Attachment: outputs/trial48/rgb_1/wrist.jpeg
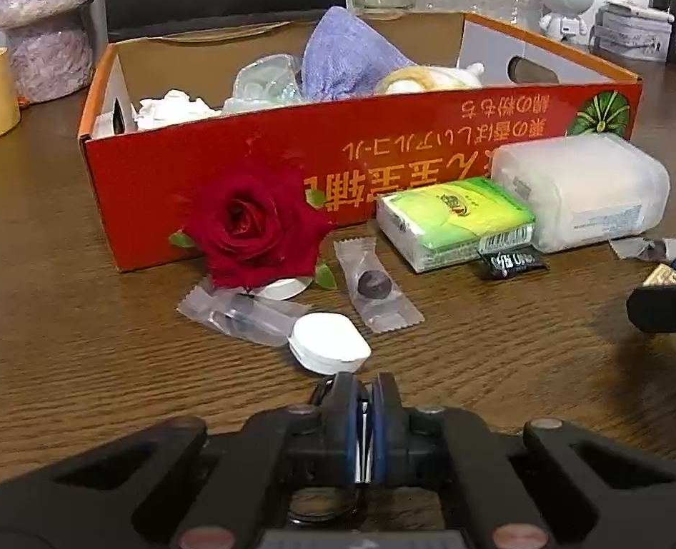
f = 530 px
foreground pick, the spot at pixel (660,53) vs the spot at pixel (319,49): spot at pixel (319,49)
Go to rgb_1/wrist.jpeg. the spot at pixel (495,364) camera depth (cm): 20.0
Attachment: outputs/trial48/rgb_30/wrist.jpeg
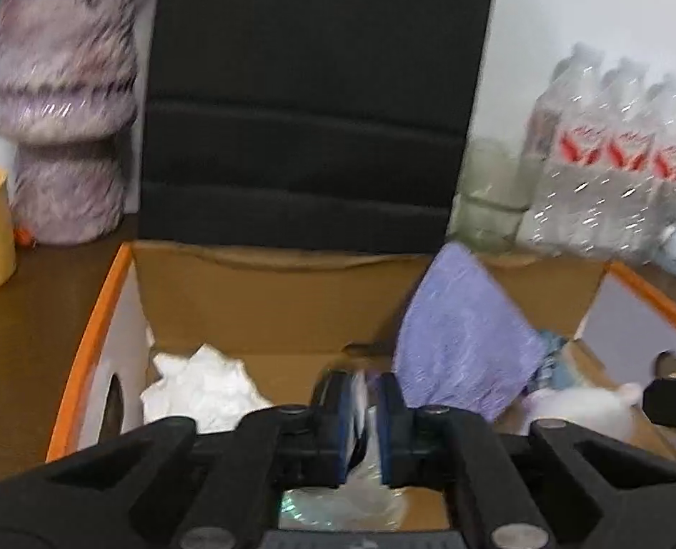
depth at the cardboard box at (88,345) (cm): 19.8
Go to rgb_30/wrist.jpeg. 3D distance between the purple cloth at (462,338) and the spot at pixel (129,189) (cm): 35.5
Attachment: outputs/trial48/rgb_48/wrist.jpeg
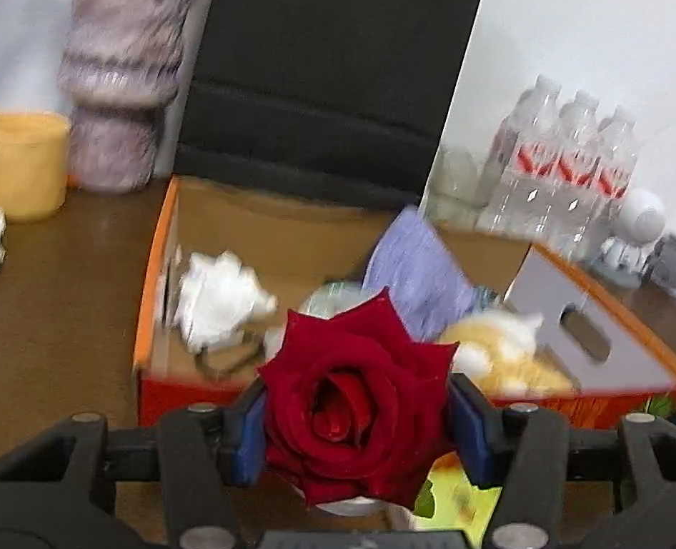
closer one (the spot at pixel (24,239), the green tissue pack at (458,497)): green tissue pack at (458,497)
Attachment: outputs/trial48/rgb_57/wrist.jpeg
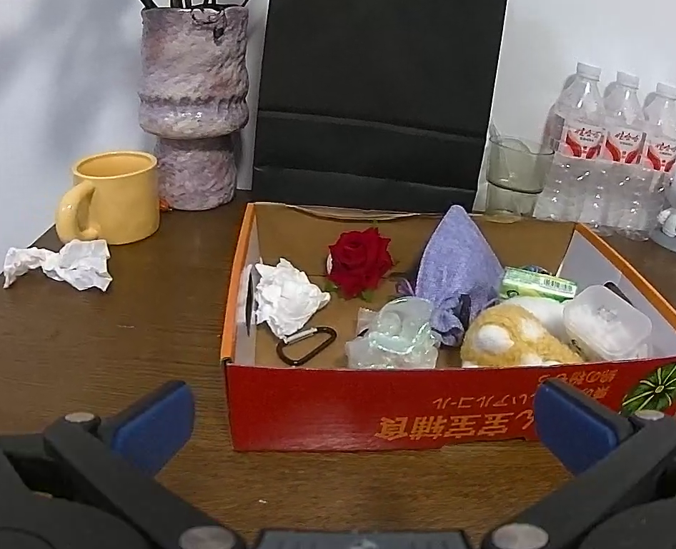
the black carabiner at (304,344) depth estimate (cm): 41.3
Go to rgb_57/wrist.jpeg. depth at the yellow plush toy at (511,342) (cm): 34.5
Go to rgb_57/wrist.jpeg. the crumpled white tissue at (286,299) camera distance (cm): 41.5
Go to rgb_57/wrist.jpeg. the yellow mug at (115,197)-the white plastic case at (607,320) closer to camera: white plastic case
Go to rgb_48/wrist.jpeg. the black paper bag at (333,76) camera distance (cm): 49.0
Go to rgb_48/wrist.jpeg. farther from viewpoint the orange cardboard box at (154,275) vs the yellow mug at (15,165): yellow mug
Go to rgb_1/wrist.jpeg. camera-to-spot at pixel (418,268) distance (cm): 24.2
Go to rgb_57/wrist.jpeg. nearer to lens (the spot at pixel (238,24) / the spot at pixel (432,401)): spot at pixel (432,401)
